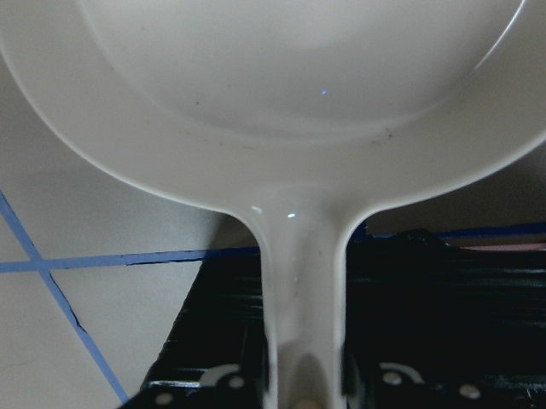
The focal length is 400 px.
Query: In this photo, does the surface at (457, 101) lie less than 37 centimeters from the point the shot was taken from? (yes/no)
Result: yes
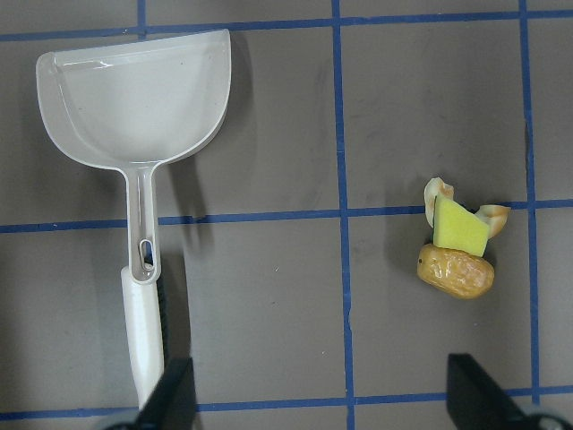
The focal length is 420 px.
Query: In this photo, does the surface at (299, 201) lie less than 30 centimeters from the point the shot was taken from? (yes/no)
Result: no
